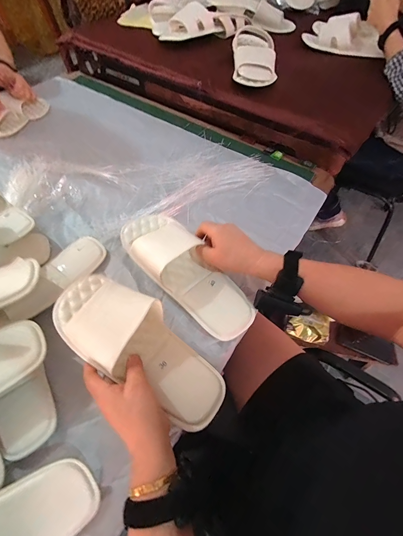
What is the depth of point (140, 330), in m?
0.344
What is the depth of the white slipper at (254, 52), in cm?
73.5
